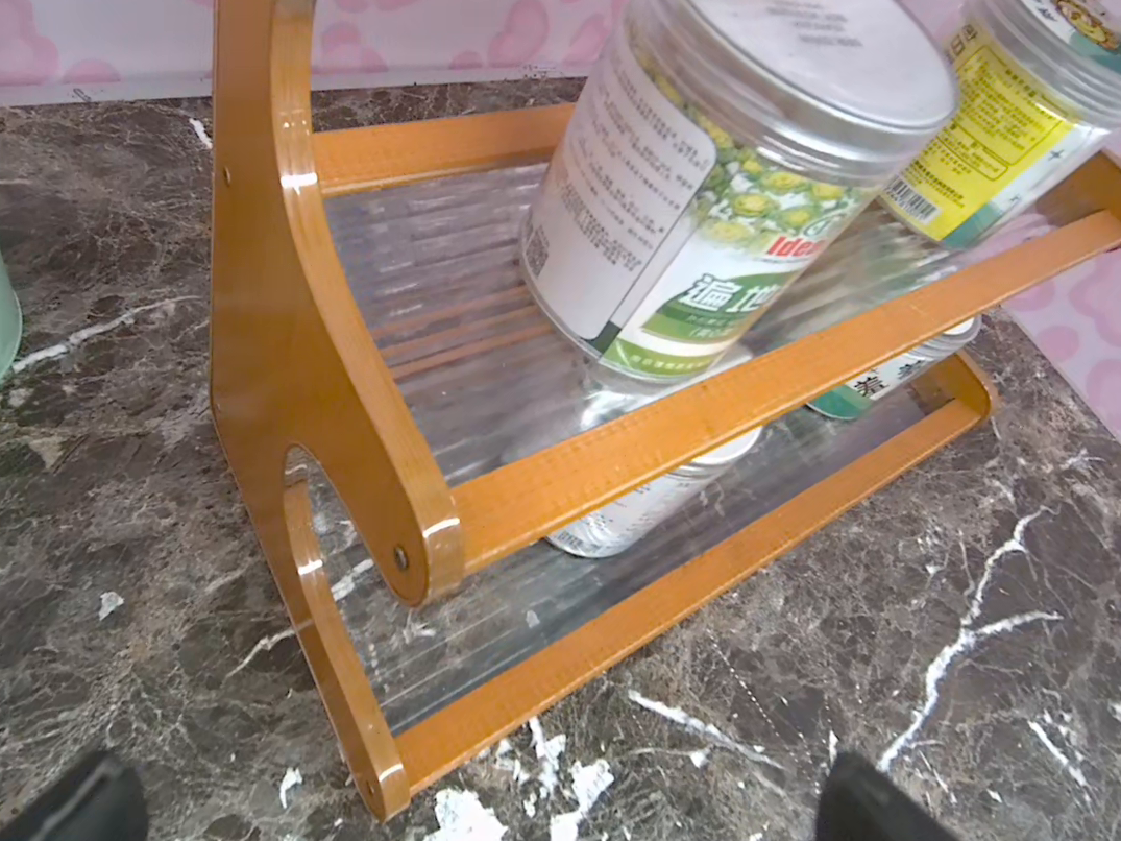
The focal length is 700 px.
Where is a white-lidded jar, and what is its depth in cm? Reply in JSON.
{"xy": [770, 86], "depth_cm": 15.4}
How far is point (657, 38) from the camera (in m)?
0.166
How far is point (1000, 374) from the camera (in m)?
0.576
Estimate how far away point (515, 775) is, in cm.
30.7
